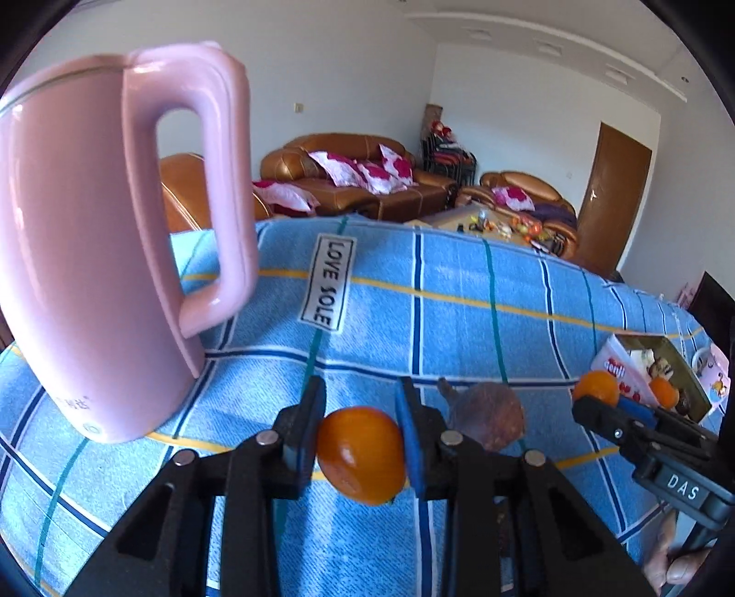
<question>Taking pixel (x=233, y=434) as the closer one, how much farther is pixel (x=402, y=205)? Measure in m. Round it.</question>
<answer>2.1 meters.</answer>
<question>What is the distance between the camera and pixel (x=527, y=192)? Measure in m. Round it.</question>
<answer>2.9 meters.</answer>
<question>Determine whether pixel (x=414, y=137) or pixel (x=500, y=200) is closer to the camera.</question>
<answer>Pixel (x=500, y=200).</answer>
